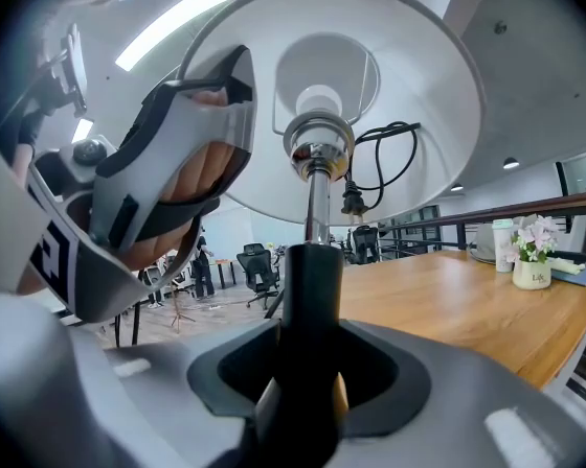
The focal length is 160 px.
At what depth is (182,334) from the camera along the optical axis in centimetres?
169.1

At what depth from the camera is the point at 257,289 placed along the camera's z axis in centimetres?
235.1

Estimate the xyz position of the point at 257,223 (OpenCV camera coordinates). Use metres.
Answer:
(-0.993, -0.313, 4.455)

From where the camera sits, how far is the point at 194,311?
8.325ft

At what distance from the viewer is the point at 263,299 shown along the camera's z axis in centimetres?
251.2

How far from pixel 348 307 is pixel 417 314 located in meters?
0.196

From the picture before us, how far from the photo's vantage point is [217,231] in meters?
4.714

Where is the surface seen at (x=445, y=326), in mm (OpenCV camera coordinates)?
(310, 190, 208)

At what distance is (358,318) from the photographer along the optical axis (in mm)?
357

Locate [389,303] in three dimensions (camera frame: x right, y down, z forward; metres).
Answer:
(0.281, 0.204, 0.386)

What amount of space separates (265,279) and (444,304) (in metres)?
2.289

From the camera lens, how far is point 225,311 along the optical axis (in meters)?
2.409

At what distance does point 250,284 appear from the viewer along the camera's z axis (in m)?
2.355

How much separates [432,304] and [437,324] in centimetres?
9.8

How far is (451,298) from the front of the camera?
28.8 cm

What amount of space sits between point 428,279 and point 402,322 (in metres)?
0.322
